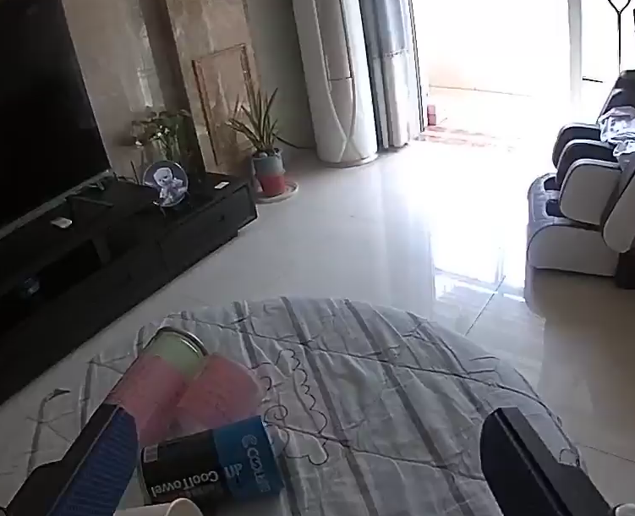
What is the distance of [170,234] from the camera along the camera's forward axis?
2.072 meters

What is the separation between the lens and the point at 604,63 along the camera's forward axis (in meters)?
2.343

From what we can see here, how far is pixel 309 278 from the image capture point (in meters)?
2.017

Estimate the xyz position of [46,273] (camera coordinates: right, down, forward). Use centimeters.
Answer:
(-103.6, 5.3, 181.3)

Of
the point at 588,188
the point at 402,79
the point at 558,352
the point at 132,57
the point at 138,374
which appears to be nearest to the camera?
the point at 138,374

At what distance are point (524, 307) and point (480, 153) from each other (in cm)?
145.8

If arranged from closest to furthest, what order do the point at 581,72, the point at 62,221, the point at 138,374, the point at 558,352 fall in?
the point at 138,374 → the point at 558,352 → the point at 62,221 → the point at 581,72

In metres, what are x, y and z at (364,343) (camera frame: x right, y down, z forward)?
(0.052, 0.093, 0.562)

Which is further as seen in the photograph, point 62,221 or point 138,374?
point 62,221

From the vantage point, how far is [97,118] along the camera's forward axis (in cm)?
209.7

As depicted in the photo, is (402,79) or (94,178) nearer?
(94,178)

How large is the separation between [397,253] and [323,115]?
3.805ft

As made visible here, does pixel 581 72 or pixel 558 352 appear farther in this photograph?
pixel 581 72

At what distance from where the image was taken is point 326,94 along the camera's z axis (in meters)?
2.803

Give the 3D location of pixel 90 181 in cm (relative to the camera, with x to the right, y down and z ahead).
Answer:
(-91.8, -31.7, 196.7)

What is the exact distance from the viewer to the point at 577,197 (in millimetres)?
1631

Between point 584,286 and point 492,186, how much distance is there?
0.912 meters

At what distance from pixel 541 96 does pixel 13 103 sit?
115.44 inches

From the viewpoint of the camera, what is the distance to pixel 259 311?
2.098 ft

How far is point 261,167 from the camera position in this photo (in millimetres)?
2666

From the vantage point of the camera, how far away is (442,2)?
10.307ft

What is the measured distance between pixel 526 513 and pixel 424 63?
363.3 cm

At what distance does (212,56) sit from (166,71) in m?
0.241
